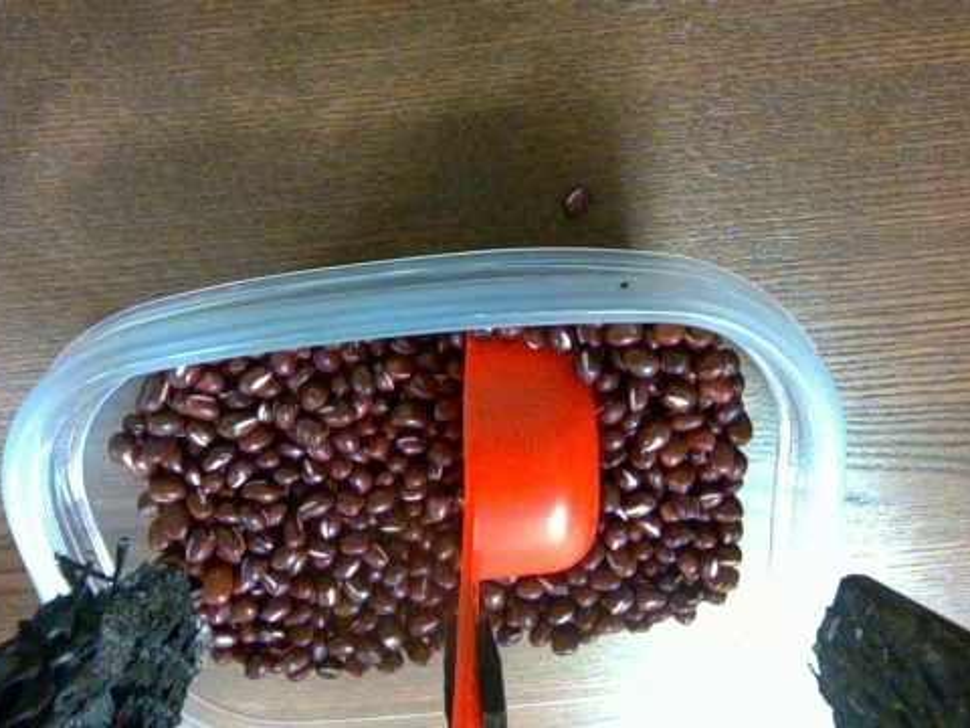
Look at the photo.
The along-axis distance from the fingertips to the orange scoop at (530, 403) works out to 2 inches.
